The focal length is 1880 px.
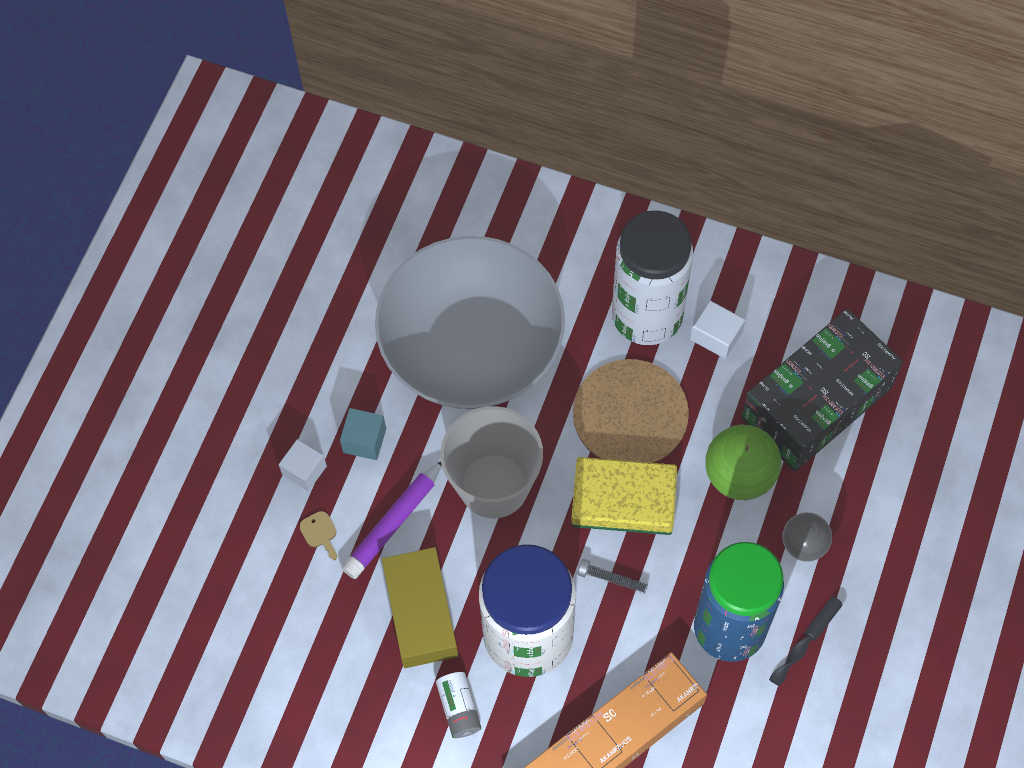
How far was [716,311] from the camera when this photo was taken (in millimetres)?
1710

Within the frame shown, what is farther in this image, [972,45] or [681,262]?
[972,45]

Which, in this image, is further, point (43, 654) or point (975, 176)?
point (975, 176)

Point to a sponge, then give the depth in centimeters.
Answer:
[624, 495], 164.6 centimeters

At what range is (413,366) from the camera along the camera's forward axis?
5.606 feet

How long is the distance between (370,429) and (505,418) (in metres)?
0.126

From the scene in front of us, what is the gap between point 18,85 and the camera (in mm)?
2814

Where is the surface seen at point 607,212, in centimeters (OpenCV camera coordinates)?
(9.1, -16.3, 178.6)

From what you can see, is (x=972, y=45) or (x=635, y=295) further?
(x=972, y=45)

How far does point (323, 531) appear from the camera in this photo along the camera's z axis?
65.40 inches

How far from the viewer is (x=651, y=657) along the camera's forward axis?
1615mm

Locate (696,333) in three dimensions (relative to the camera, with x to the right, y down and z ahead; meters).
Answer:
(0.168, -0.046, 1.712)

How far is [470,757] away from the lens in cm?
158.3

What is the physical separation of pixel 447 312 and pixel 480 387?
0.271ft

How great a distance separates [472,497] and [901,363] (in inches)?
15.71

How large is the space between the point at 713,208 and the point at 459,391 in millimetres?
603

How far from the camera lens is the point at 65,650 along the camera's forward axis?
1.626 metres

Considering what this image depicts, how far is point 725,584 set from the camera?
4.868ft

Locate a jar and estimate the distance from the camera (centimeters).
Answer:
(527, 610), 148.8 centimeters
